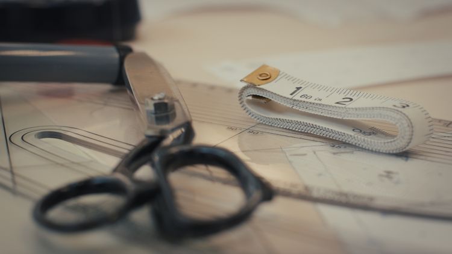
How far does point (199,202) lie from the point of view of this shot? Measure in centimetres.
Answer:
about 30.0 cm
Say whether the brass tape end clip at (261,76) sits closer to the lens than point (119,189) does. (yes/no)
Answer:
no
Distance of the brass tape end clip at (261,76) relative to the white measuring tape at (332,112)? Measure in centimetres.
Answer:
about 4.4 cm
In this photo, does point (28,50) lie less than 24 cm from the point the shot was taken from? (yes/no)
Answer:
no
